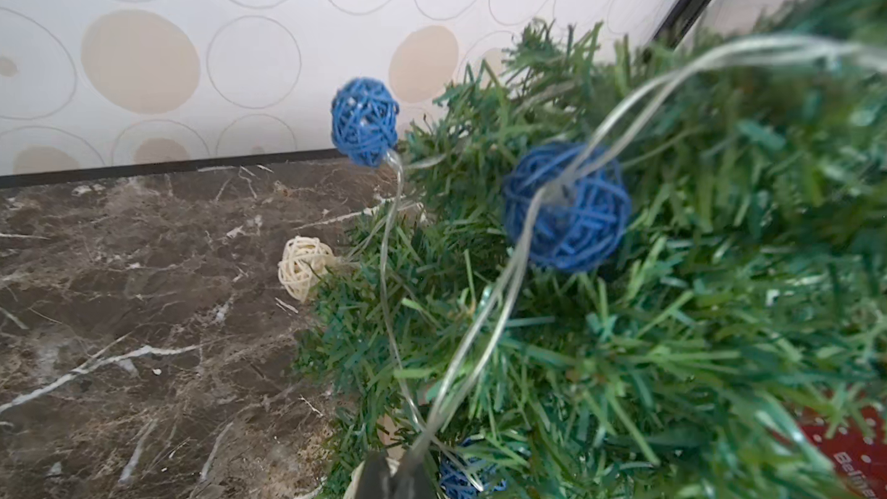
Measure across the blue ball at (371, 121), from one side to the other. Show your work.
True size ≈ 2.1 cm
Edge pixels: (333, 120), (395, 123)
Size in the image = √((395 - 333)² + (123 - 120)²) = 62 px
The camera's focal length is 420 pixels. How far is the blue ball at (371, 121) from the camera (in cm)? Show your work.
Depth = focal length · true size / size in the image = 420 · 2.1 / 62 = 14.2 cm
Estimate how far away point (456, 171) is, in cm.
15.1
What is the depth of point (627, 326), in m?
0.102
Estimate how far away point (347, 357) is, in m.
0.186
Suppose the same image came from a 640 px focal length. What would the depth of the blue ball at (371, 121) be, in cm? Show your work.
Depth = focal length · true size / size in the image = 640 · 2.1 / 62 = 21.7 cm
